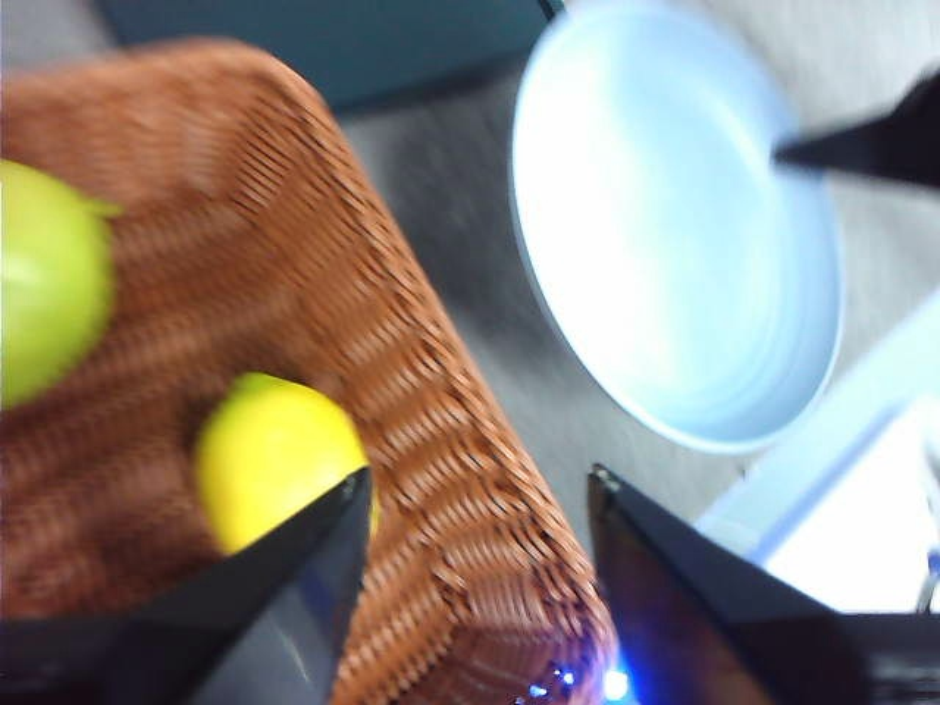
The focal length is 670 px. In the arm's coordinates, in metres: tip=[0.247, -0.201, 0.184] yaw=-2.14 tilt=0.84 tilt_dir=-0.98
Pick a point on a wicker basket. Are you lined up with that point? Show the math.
Wicker basket: at (262, 257)
Going straight down, the gripper lands at: (321, 560)
Gap right in the image ≈ -0.039 m
Gap up in the image ≈ 0.124 m
Image right, in the arm's axes = (cos(yaw), sin(yaw)) = (cos(-2.14), sin(-2.14)) = (-0.539, -0.842)
Image up, in the arm's axes = (-sin(yaw), cos(yaw)) = (0.842, -0.539)
Move = gap right · image right + gap up · image up = -0.039 · (-0.539, -0.842) + 0.124 · (0.842, -0.539) = (0.125, -0.034) m
New position = tip + move = (0.247, -0.201) + (0.125, -0.034) = (0.372, -0.235) m
Distance to move = √(0.125² + (-0.034)²) = 0.130 m
Lined up (within 0.02 m)? 0.130 ≥ 0.02, so no
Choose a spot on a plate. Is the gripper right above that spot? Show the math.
Plate: at (683, 256)
Going straight down, the gripper lands at: (321, 560)
Gap right in the image ≈ 0.182 m
Gap up in the image ≈ 0.168 m
Image right, in the arm's axes = (cos(yaw), sin(yaw)) = (cos(-2.14), sin(-2.14)) = (-0.539, -0.842)
Image up, in the arm's axes = (-sin(yaw), cos(yaw)) = (0.842, -0.539)
Move = gap right · image right + gap up · image up = 0.182 · (-0.539, -0.842) + 0.168 · (0.842, -0.539) = (0.043, -0.244) m
New position = tip + move = (0.247, -0.201) + (0.043, -0.244) = (0.290, -0.445) m
Distance to move = √(0.043² + (-0.244)²) = 0.248 m
Lined up (within 0.02 m)? 0.248 ≥ 0.02, so no
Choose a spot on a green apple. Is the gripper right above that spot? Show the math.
Green apple: at (56, 270)
Going straight down, the gripper lands at: (321, 560)
Gap right in the image ≈ -0.099 m
Gap up in the image ≈ 0.075 m
Image right, in the arm's axes = (cos(yaw), sin(yaw)) = (cos(-2.14), sin(-2.14)) = (-0.539, -0.842)
Image up, in the arm's axes = (-sin(yaw), cos(yaw)) = (0.842, -0.539)
Move = gap right · image right + gap up · image up = -0.099 · (-0.539, -0.842) + 0.075 · (0.842, -0.539) = (0.117, 0.043) m
New position = tip + move = (0.247, -0.201) + (0.117, 0.043) = (0.364, -0.158) m
Distance to move = √(0.117² + 0.043²) = 0.125 m
Lined up (within 0.02 m)? 0.125 ≥ 0.02, so no
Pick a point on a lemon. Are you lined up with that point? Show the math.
Lemon: at (275, 447)
Going straight down, the gripper lands at: (321, 560)
Gap right in the image ≈ -0.028 m
Gap up in the image ≈ 0.031 m
Image right, in the arm's axes = (cos(yaw), sin(yaw)) = (cos(-2.14), sin(-2.14)) = (-0.539, -0.842)
Image up, in the arm's axes = (-sin(yaw), cos(yaw)) = (0.842, -0.539)
Move = gap right · image right + gap up · image up = -0.028 · (-0.539, -0.842) + 0.031 · (0.842, -0.539) = (0.041, 0.007) m
New position = tip + move = (0.247, -0.201) + (0.041, 0.007) = (0.288, -0.194) m
Distance to move = √(0.041² + 0.007²) = 0.042 m
Lined up (within 0.02 m)? 0.042 ≥ 0.02, so no
